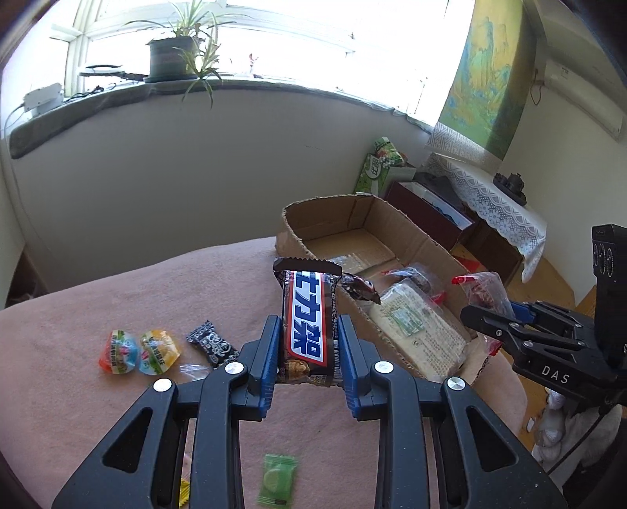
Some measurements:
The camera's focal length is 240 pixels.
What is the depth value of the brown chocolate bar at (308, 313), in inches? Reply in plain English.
From the lens, the brown chocolate bar at (308, 313) is about 4.4 inches away.
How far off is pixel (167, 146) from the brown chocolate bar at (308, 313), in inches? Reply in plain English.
A straight line from the brown chocolate bar at (308, 313) to pixel (167, 146) would be 22.2 inches long.
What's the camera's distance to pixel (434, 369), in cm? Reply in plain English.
Pixel (434, 369) has a depth from the camera of 16.9 centimetres.
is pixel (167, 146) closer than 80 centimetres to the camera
yes
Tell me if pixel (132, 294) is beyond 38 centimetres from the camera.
no
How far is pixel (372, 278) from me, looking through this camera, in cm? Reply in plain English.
Pixel (372, 278) has a depth from the camera of 29.6 centimetres.
